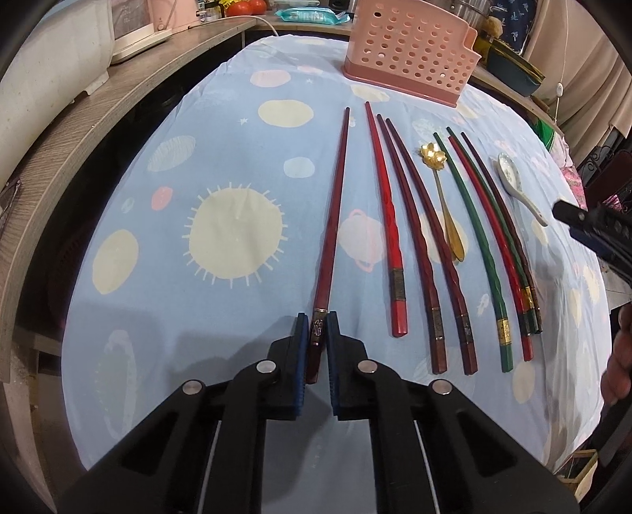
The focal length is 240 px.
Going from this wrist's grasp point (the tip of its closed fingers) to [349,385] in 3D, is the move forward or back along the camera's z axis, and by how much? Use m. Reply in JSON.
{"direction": "back", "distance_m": 0.062}

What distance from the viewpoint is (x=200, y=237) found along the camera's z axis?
13.7cm

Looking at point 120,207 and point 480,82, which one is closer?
point 120,207

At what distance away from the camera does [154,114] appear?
205mm

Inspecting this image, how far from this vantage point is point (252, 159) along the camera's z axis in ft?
0.56

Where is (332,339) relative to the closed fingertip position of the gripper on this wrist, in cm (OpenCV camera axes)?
(0.7, -0.1, -3.6)

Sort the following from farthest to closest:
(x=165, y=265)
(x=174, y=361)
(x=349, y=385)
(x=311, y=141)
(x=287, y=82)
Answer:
(x=287, y=82) → (x=311, y=141) → (x=165, y=265) → (x=174, y=361) → (x=349, y=385)

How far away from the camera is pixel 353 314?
5.07 inches

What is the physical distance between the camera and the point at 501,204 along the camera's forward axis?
184 millimetres

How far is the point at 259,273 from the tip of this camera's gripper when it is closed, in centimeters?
4.1

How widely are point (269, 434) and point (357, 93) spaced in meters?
0.32

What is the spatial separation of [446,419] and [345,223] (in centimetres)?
12.6

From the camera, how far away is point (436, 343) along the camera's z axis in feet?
0.40

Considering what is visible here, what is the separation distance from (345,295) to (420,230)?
0.07 meters

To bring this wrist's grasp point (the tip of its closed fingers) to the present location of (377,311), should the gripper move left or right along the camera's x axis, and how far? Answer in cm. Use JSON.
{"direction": "right", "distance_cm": 3.4}

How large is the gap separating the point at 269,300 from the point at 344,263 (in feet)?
0.16

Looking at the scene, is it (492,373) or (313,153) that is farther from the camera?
(313,153)

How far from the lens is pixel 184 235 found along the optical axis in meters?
0.14

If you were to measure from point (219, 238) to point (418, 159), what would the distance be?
6.99 inches

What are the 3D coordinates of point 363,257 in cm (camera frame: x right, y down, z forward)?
(2.8, 0.1, 14.4)

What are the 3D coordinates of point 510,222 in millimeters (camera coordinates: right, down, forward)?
(183, -33, 175)

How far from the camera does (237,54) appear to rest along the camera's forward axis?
28.6cm

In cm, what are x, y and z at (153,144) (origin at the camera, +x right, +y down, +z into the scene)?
(-15.2, -10.4, 17.2)

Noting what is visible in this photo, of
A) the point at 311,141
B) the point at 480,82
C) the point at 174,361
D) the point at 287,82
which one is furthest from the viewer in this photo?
the point at 480,82

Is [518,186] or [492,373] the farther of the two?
[518,186]

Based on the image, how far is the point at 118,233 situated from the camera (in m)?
0.13

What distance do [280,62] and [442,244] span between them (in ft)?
1.04
